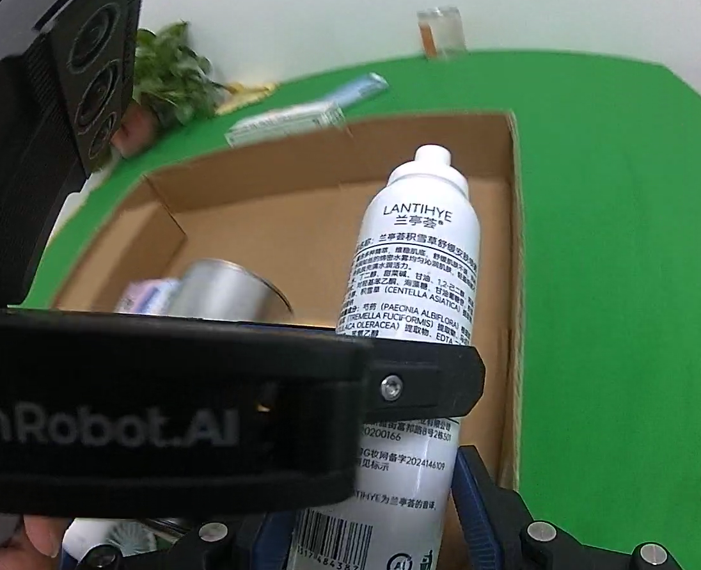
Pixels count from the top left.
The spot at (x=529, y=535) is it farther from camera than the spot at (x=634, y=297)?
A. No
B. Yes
A
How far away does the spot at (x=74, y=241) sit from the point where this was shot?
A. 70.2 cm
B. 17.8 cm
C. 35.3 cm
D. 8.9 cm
A
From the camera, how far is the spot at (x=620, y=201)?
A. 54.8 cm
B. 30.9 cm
B
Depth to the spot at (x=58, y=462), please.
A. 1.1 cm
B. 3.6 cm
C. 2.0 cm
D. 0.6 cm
B
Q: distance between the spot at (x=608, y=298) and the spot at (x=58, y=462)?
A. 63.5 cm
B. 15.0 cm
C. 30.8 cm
C
